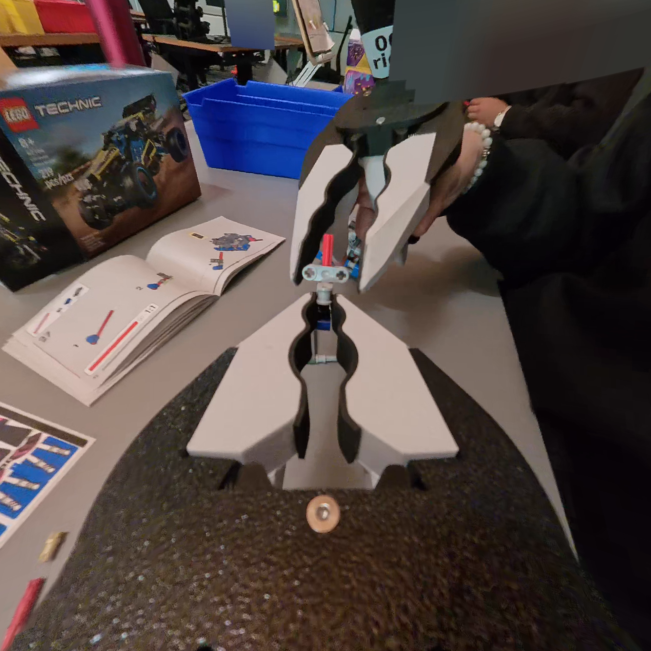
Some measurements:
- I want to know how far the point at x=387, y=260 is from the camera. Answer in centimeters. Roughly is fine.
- 14 cm
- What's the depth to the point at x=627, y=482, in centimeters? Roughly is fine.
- 16 cm
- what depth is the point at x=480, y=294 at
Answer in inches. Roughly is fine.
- 12 in
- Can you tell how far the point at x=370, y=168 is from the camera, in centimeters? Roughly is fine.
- 19 cm
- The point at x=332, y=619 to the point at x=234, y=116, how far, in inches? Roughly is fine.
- 22 in
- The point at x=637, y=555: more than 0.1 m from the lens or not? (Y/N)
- Y
